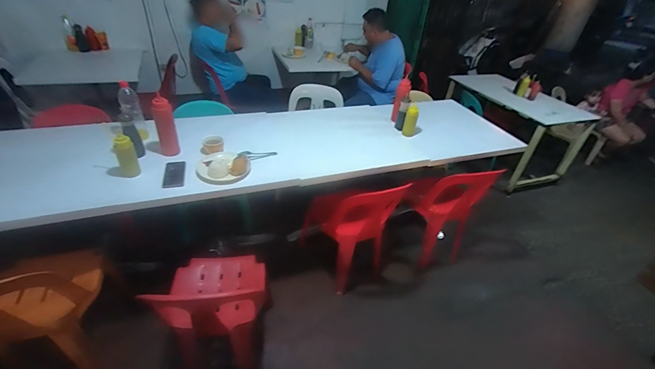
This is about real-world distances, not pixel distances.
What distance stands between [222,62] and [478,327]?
95.99 inches

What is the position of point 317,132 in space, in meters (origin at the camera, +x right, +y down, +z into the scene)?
(-0.063, -0.343, 2.096)

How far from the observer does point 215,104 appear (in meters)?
1.802

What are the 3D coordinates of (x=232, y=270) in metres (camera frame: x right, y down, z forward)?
(-0.414, 0.376, 1.394)

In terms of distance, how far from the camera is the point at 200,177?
131.0 centimetres

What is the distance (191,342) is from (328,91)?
1.763 m

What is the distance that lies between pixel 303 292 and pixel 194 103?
120.3 cm

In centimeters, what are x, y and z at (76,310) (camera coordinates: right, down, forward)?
(-92.9, 46.6, 118.2)

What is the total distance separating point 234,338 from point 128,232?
811 millimetres

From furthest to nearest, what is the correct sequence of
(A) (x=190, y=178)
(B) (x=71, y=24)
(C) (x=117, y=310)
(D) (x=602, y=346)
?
(B) (x=71, y=24)
(D) (x=602, y=346)
(C) (x=117, y=310)
(A) (x=190, y=178)

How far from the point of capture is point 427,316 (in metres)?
1.692

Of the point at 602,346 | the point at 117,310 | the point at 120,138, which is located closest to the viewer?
the point at 120,138

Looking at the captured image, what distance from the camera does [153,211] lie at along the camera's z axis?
172.1cm

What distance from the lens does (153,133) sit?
1.527 metres

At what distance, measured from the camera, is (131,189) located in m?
1.189

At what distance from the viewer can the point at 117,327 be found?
4.599ft

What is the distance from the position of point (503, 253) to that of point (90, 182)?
234.8cm

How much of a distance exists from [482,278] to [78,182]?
209.5cm

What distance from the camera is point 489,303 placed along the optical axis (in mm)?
1745

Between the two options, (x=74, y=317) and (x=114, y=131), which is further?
(x=114, y=131)

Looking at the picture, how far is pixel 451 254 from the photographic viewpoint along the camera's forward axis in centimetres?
208.7

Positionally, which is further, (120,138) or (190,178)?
(190,178)

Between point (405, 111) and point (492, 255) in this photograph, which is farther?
point (492, 255)
